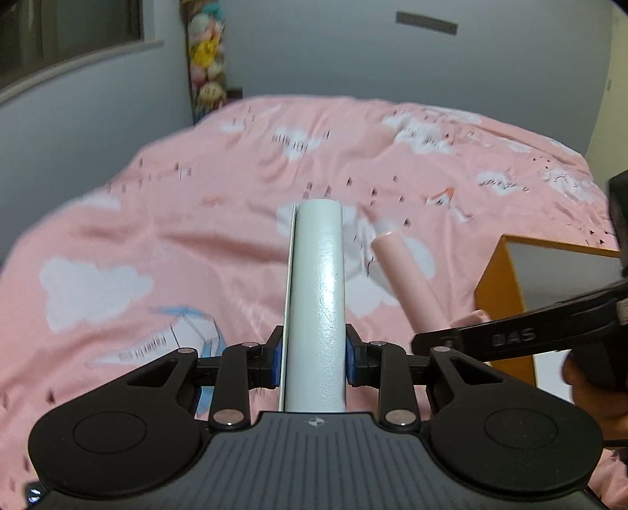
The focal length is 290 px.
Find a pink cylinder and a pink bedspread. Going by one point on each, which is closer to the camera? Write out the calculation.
Pink cylinder: pixel (424, 312), depth: about 20.4 cm
Pink bedspread: pixel (175, 254), depth: about 33.4 cm
Compare the depths: 20.4 < 33.4
Closer to the camera: pink cylinder
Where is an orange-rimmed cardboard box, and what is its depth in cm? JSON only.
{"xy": [528, 273], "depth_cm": 32.9}
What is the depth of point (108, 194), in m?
0.45
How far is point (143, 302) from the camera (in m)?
0.24
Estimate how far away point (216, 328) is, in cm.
27.4
